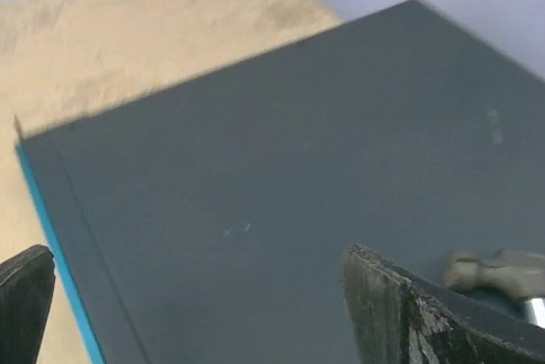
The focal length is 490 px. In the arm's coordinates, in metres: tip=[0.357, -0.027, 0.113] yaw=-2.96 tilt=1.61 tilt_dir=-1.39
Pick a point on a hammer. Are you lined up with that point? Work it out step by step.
Hammer: pixel (532, 279)
Spot straight below the gripper: (210, 343)
Error right in the picture ≈ 0.128 m
Error up in the picture ≈ 0.017 m
Picture right, in the arm's axes = (cos(yaw), sin(yaw)) = (cos(-2.96), sin(-2.96)) = (-0.984, -0.181)
Picture up, in the arm's axes = (-sin(yaw), cos(yaw)) = (0.181, -0.984)
Move = error right * picture right + error up * picture up = 0.128 * (-0.984, -0.181) + 0.017 * (0.181, -0.984) = (-0.123, -0.040) m
Target = tip + move = (0.357, -0.027) + (-0.123, -0.040) = (0.234, -0.067) m
Distance to move = sqrt((-0.123)^2 + (-0.040)^2) = 0.129 m
Lined up (within 0.02 m)? 0.129 >= 0.02, so no
